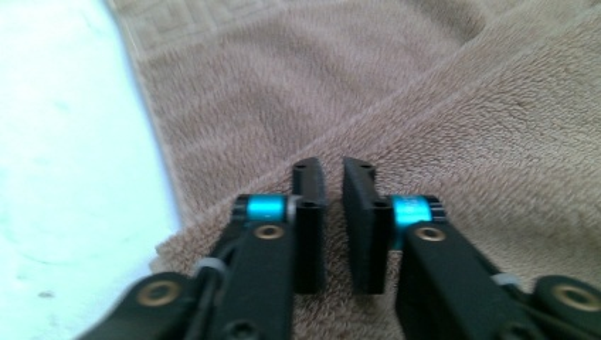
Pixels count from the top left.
Query: depth from camera for the towel seen at (425, 128)
Use a full sentence.
Result: Relative to the camera, the towel seen at (425, 128) sits at a depth of 5.2 inches.
Query: How much distance lies between point (31, 240) and point (194, 36), point to point? Use a full sentence.
Result: A string stretched from point (31, 240) to point (194, 36) would measure 5.6 inches.
Query: Could you estimate how far point (513, 81) is from the camera? Use a full sentence.
Result: Seen from the camera, point (513, 81) lies at a depth of 6.0 inches.
Query: So is point (226, 255) further from the camera than 3.7 inches, would you say?
Result: no
Query: Tell me the distance between the camera and point (67, 220). Tell me briefly.
Result: The camera is separated from point (67, 220) by 5.2 inches.
Query: Which is closer: point (194, 36), point (31, 240)? Use a full sentence.
Result: In the depth comparison of point (194, 36) and point (31, 240), the closer one is point (31, 240).
Query: Say how far the towel seen at (425, 128) is from point (226, 255). Use a full sentence.
Result: Measured in 3D, the distance from the towel seen at (425, 128) to point (226, 255) is 4.1 inches.
